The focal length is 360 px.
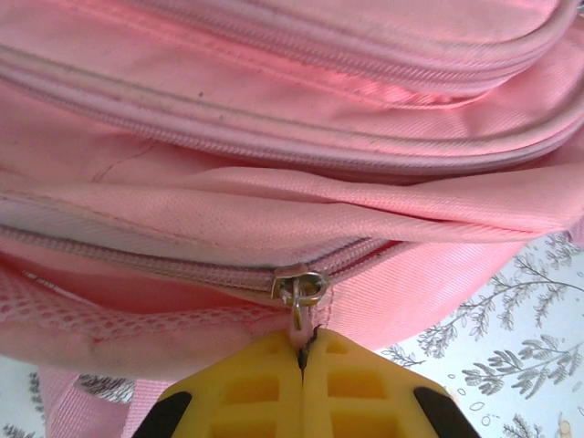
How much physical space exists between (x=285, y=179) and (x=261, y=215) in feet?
0.04

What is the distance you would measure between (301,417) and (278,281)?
0.04 metres

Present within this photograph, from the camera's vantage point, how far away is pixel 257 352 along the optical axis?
0.08 m

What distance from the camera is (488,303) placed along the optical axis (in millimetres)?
236

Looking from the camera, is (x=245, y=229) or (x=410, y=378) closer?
(x=410, y=378)

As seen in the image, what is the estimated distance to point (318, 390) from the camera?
6.4cm

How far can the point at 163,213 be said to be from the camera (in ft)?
0.30

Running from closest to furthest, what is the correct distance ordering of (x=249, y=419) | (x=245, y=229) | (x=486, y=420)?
1. (x=249, y=419)
2. (x=245, y=229)
3. (x=486, y=420)

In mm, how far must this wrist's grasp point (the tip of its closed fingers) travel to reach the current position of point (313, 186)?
44

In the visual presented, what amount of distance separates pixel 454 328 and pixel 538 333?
73 millimetres

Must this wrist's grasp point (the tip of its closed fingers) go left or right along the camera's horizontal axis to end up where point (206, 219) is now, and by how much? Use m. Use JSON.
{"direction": "left", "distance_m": 0.025}

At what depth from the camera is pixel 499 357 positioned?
0.23 meters

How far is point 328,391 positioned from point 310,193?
50mm

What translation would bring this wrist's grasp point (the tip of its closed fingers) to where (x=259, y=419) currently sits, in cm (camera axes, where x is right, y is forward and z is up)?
(-0.8, -3.6, 0.1)

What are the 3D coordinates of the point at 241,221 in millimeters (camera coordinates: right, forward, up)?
(-14, 92, 0)

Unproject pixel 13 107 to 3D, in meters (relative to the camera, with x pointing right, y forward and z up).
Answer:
(-0.082, 0.103, 0.033)

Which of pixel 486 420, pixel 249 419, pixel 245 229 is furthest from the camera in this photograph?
pixel 486 420

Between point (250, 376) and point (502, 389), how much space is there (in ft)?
0.75

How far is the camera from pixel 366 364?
0.237ft

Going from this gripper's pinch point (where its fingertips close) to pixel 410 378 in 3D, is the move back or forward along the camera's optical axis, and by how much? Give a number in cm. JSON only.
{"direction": "back", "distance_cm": 2.7}

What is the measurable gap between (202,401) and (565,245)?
0.30 metres

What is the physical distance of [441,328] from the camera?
22.1 cm

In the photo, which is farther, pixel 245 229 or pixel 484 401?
pixel 484 401

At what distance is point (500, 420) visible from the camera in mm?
225

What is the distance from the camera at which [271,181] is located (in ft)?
0.32

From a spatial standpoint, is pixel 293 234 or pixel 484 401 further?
pixel 484 401

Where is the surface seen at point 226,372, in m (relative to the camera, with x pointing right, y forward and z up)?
(-0.014, 0.071, -0.031)
